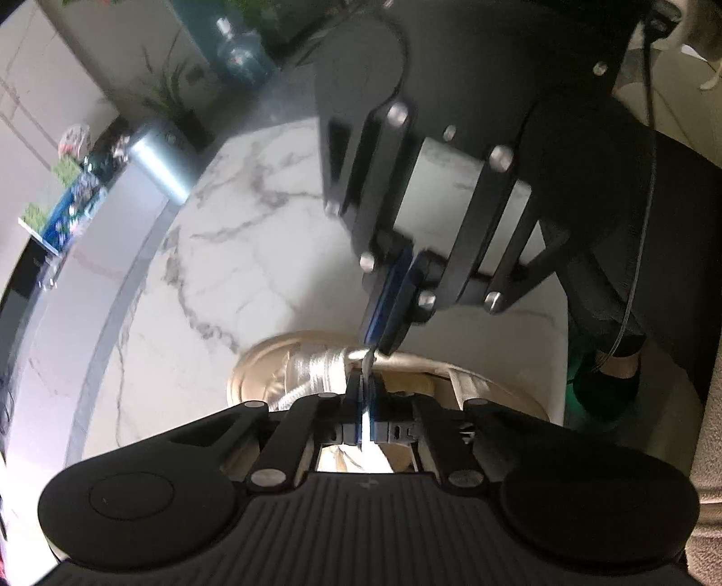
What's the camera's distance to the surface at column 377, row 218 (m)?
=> Approx. 0.124 m
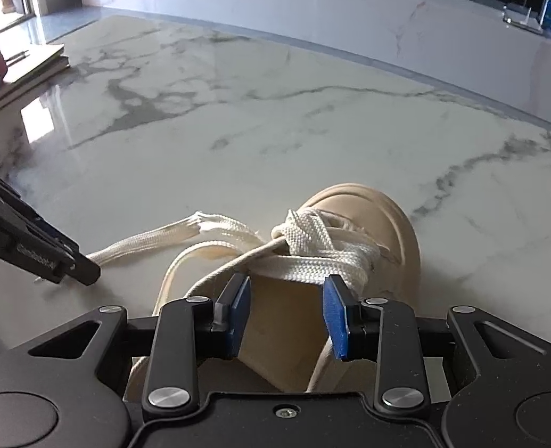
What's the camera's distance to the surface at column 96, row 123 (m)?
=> Approx. 0.430 m
